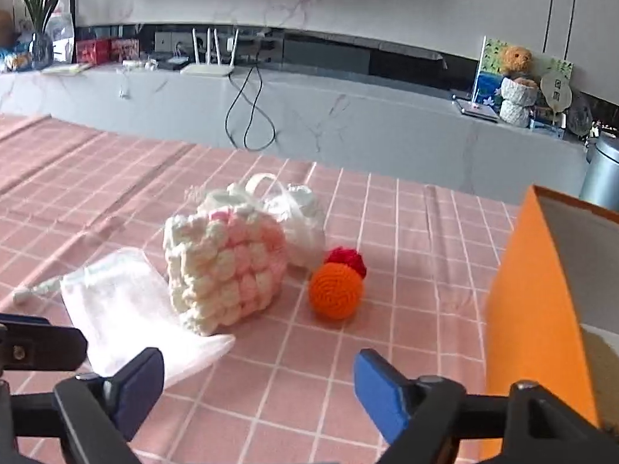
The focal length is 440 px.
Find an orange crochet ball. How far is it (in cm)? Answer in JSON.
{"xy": [334, 283], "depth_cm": 32.0}
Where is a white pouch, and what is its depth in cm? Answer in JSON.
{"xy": [115, 300], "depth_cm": 33.3}
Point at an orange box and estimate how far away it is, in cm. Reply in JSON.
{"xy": [579, 265], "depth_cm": 30.5}
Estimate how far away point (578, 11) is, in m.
1.177
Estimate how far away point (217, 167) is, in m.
0.565
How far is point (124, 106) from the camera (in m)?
1.701
